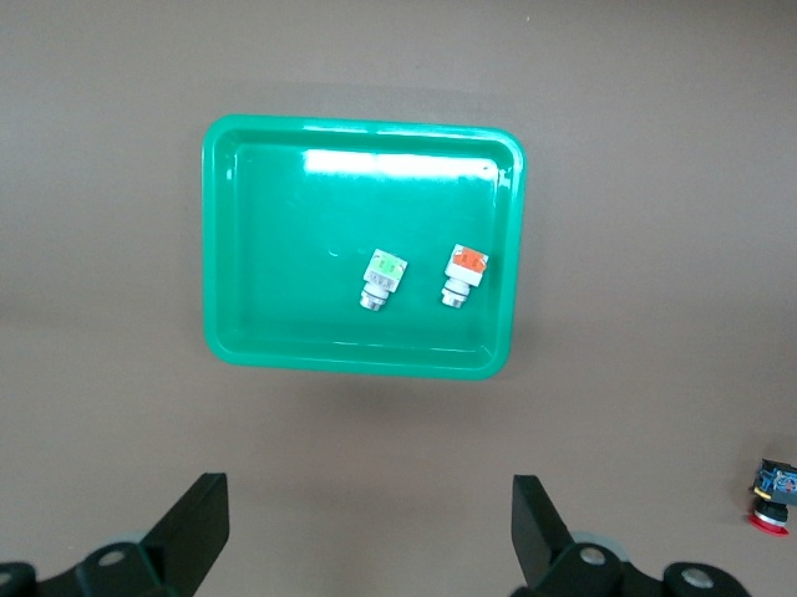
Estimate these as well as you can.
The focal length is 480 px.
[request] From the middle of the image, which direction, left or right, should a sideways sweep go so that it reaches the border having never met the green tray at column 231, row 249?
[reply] right
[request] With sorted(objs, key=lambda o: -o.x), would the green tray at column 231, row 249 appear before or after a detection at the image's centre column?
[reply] after
